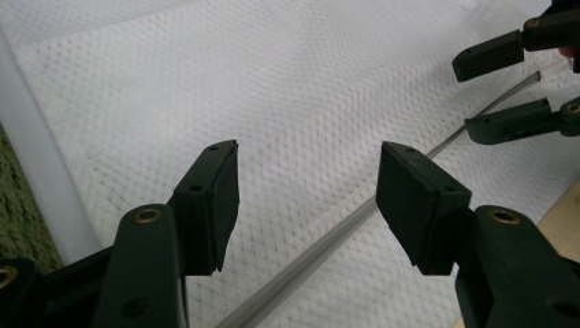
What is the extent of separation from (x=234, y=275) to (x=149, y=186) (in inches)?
2.97

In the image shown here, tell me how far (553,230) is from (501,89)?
0.125 metres

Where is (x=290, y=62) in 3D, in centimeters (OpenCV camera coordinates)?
(0.0, -8.4, 24.3)

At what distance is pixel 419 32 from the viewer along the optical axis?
11.50 inches

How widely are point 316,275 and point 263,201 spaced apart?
0.053 metres

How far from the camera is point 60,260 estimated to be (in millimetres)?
153

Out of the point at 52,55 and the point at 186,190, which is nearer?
the point at 186,190

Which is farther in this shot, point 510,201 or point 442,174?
point 510,201

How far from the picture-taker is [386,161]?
0.325ft

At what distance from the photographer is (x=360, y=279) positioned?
0.172m

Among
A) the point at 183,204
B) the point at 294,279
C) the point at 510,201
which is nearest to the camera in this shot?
the point at 183,204

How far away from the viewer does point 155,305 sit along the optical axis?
49 mm

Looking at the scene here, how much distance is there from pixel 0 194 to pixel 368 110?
8.87 inches

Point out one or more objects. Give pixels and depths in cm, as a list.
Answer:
- rod (322, 246): 17.8 cm

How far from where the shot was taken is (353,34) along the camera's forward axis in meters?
0.271

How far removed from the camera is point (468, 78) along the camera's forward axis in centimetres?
21.5

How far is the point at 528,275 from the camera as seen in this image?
0.053 meters

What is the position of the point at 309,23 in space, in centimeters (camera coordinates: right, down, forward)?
(1.8, -12.7, 26.7)
